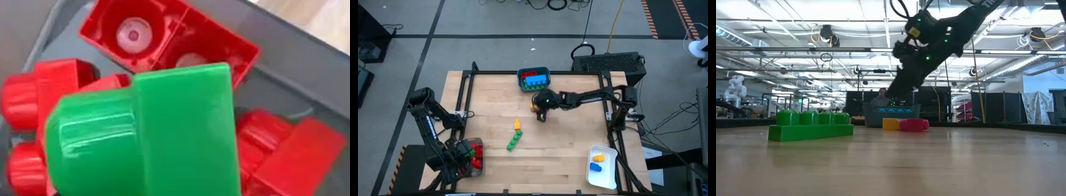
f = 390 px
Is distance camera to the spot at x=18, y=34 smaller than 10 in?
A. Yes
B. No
A. Yes
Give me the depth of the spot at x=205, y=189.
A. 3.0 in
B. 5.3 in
A. 3.0 in
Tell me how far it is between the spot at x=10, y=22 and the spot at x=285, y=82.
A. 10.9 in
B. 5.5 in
B. 5.5 in
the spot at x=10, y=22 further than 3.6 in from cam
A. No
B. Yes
B. Yes
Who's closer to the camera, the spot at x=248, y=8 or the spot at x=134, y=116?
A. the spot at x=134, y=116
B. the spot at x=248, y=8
A. the spot at x=134, y=116
